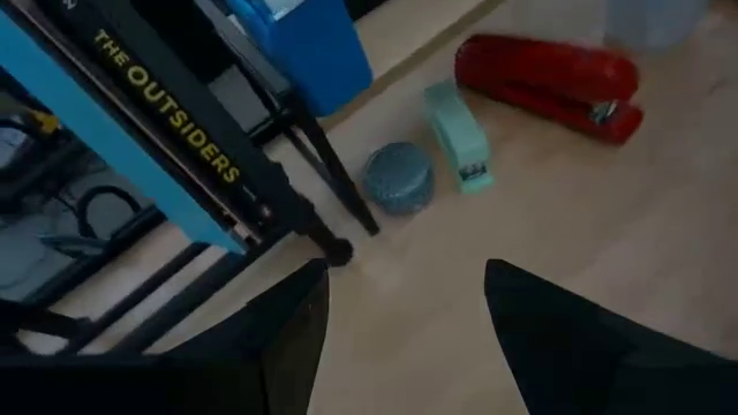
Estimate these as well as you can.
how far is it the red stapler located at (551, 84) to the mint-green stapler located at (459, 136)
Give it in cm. 10.2
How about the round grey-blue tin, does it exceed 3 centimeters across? yes
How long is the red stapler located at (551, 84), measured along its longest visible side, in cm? 17.1
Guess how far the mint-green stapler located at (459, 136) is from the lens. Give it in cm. 31.6
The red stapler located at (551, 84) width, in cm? 6.7
